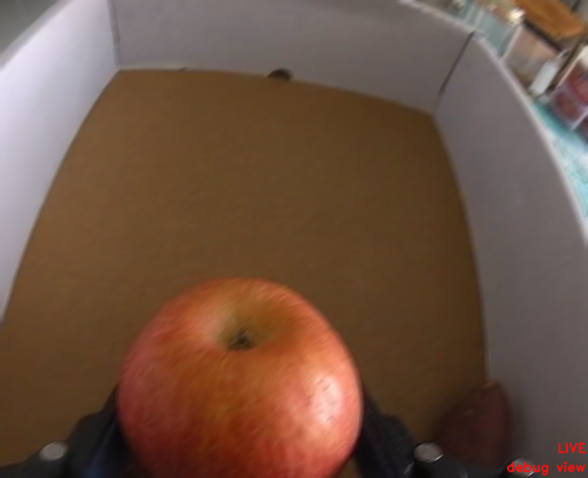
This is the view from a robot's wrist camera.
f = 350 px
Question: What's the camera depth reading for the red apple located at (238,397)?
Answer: 6.3 cm

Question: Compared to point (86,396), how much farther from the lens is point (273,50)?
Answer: 12.1 cm

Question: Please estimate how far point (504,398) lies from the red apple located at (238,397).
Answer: 15.0 cm

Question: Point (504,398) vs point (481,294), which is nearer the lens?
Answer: point (504,398)

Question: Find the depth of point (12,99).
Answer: 12.5 cm

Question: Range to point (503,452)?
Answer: 12.5 cm

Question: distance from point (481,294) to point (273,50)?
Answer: 22.9 cm

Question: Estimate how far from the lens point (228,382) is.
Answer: 6.5 cm

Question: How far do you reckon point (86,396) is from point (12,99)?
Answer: 15.6 cm

